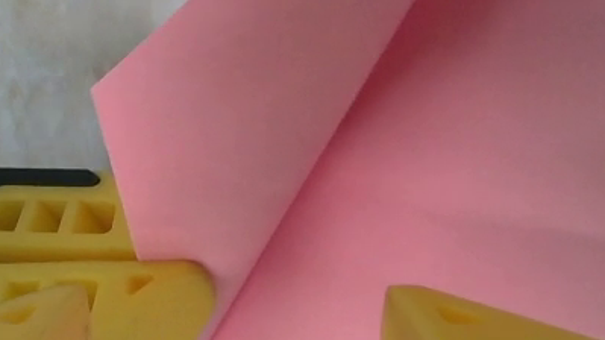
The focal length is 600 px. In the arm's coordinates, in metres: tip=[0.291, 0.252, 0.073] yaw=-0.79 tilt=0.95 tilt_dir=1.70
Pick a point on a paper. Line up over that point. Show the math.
Paper: pixel (517, 161)
Spot straight below the gripper: (443, 255)
Gap right in the image ≈ 0.018 m
Gap up in the image ≈ 0.022 m
Image right, in the arm's axes = (cos(yaw), sin(yaw)) = (cos(-0.79), sin(-0.79)) = (0.704, -0.710)
Image up, in the arm's axes = (-sin(yaw), cos(yaw)) = (0.710, 0.704)
Move = gap right · image right + gap up · image up = 0.018 · (0.704, -0.710) + 0.022 · (0.710, 0.704) = (0.028, 0.003) m
Target = tip + move = (0.291, 0.252) + (0.028, 0.003) = (0.319, 0.255) m
Length of the move = √(0.028² + 0.003²) = 0.028 m
Lined up before moving (within 0.02 m)? 0.028 ≥ 0.02, so no
